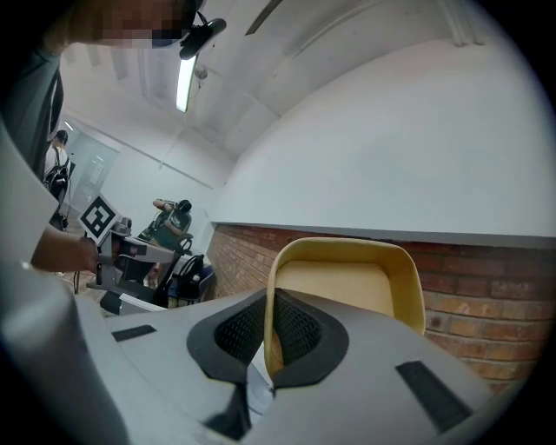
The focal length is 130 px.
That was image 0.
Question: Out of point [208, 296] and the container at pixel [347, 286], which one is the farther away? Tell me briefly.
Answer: Point [208, 296] is further.

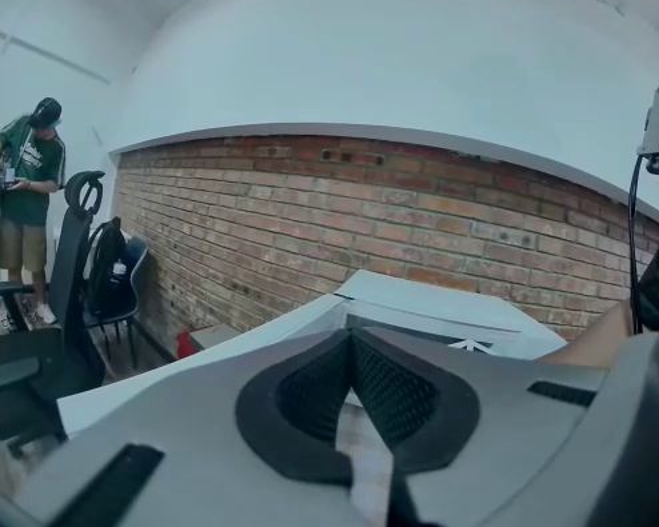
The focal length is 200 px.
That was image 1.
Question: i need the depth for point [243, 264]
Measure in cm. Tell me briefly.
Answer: 84 cm or so.

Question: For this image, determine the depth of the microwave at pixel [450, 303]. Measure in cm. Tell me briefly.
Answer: The camera is 41 cm from the microwave at pixel [450, 303].

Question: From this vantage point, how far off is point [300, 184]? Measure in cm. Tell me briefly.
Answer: The depth is 71 cm.

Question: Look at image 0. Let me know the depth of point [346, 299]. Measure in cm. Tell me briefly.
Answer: Somewhere near 13 cm.

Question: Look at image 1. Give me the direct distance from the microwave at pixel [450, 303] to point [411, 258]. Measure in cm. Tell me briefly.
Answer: About 23 cm.

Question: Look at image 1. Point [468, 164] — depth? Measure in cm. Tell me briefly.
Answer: 51 cm.

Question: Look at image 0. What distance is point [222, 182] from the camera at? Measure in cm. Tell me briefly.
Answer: Somewhere near 283 cm.

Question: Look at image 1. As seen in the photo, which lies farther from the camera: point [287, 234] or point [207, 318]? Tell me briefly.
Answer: It would be point [207, 318].

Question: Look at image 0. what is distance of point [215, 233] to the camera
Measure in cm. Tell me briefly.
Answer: Looks like 247 cm.

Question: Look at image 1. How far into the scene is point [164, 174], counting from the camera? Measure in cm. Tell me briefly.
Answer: 101 cm.

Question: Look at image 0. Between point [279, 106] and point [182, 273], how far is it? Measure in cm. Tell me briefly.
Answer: It comes to 258 cm.

